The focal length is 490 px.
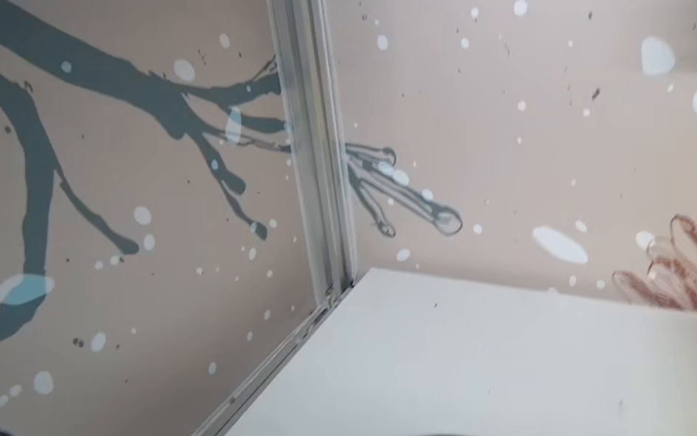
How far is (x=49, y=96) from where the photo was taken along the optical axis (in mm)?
369

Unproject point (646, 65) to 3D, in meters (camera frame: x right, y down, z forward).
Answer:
(0.274, -0.134, 0.408)

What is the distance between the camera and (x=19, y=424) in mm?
370

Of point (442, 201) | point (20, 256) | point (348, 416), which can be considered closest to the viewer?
point (20, 256)

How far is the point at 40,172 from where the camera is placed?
36.9 centimetres

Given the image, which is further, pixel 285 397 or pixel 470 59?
pixel 470 59

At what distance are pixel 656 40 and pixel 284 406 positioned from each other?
441 mm

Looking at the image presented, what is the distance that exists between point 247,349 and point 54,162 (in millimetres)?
245

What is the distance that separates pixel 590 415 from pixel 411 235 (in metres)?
0.289

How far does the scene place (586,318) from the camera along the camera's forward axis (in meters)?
0.459

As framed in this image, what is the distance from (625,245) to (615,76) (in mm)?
165

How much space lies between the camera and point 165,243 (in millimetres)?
451

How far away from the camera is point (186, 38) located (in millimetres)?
451

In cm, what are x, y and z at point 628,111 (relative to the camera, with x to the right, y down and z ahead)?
(26.8, -9.8, 42.8)

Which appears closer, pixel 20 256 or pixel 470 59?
pixel 20 256

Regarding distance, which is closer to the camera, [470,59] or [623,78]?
[623,78]

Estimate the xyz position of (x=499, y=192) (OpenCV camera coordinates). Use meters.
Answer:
(0.165, -0.027, 0.519)

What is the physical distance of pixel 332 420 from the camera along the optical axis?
16.05 inches

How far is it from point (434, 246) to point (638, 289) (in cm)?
23.6

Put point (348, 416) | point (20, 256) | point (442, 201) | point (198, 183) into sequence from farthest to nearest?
point (442, 201) > point (198, 183) > point (348, 416) > point (20, 256)

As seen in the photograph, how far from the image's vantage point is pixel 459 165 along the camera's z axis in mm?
531

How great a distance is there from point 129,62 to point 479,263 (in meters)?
0.367

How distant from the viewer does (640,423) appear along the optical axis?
1.109 feet
